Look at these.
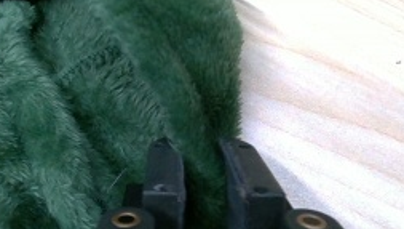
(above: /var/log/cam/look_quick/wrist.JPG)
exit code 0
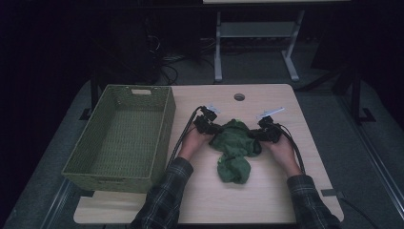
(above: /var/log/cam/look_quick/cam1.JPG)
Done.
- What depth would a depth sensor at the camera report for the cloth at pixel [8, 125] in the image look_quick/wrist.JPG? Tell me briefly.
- Looks like 83 millimeters.
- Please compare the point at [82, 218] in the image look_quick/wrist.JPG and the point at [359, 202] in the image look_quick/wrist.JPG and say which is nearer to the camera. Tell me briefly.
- The point at [82, 218] in the image look_quick/wrist.JPG is nearer the lens.
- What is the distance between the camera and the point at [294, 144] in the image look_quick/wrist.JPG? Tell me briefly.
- Looks like 123 millimeters.
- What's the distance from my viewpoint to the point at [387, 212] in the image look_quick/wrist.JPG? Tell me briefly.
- The point at [387, 212] in the image look_quick/wrist.JPG sits about 112 millimeters away.
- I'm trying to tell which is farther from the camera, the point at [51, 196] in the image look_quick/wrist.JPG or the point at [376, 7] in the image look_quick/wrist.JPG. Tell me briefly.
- Looks like the point at [376, 7] in the image look_quick/wrist.JPG.
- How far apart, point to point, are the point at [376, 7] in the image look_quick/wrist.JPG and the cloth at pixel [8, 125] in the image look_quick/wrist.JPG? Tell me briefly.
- About 143 millimeters apart.
